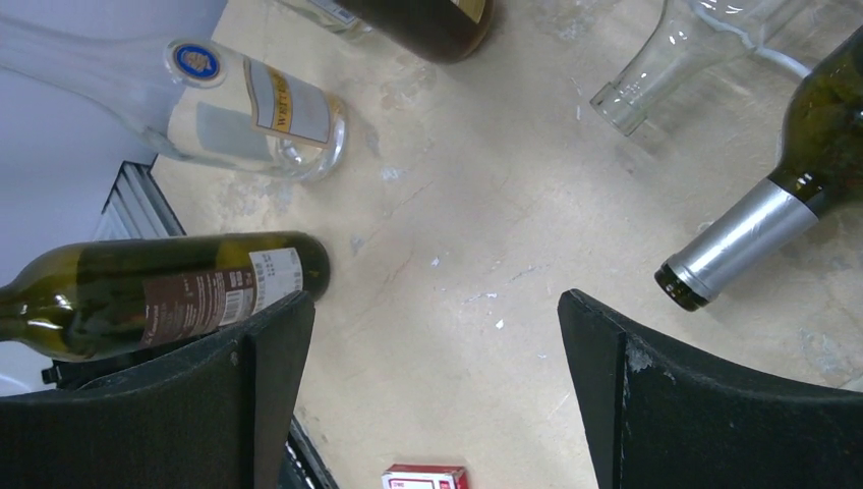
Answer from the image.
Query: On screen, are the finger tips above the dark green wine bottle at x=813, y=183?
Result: No.
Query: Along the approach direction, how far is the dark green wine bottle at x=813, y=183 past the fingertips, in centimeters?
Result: About 5.9 centimeters.
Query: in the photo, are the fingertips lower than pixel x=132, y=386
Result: No.
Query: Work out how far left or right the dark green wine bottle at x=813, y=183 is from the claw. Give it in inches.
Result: Right by 6.4 inches.
